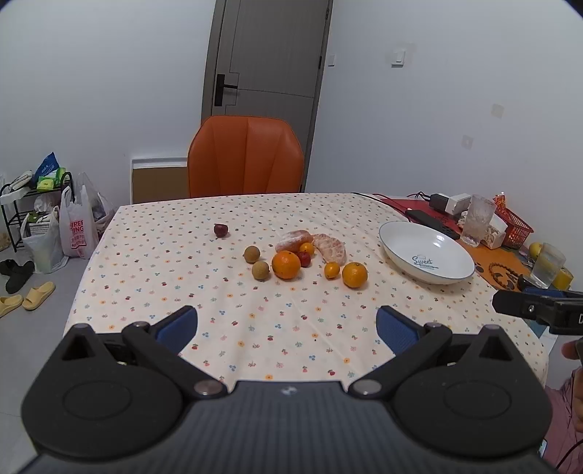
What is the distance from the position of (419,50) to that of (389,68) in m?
0.245

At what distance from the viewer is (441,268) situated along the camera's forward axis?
0.470 m

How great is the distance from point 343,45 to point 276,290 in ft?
6.297

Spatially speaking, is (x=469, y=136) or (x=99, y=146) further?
(x=99, y=146)

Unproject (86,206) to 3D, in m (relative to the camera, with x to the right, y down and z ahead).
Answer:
(-1.233, -0.228, 1.312)

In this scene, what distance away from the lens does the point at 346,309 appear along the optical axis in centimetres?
35.7

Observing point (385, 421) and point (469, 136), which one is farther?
point (469, 136)

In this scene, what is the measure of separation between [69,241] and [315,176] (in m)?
1.895

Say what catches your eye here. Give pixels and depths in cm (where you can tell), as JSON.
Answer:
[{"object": "orange chair", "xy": [246, 157], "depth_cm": 112.0}, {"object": "lone dark red fruit", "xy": [220, 230], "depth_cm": 47.3}, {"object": "white empty bowl", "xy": [452, 255], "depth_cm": 49.1}, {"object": "rack", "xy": [51, 190]}, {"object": "red basket", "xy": [512, 222]}]

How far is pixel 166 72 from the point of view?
4.698 ft

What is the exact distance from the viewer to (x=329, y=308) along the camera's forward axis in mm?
355

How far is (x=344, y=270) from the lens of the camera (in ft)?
1.309

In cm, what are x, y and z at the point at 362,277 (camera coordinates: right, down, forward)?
(10.9, 5.0, 38.9)

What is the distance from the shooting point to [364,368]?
27.2 cm

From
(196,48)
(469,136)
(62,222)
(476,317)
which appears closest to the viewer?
(476,317)

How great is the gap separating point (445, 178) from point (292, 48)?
1.477 meters

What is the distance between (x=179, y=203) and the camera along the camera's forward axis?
1.934 ft

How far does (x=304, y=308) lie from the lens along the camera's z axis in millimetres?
349
